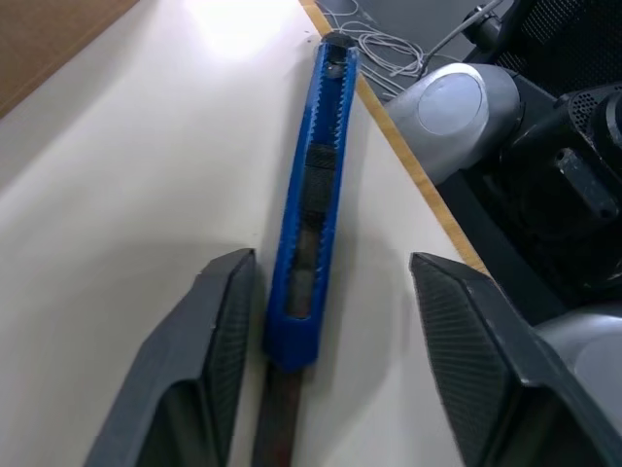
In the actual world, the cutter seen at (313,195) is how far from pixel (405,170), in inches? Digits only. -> 1.5
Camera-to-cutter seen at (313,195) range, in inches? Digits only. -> 4.2
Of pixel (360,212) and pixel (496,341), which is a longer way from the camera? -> pixel (360,212)
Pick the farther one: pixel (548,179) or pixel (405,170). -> pixel (548,179)
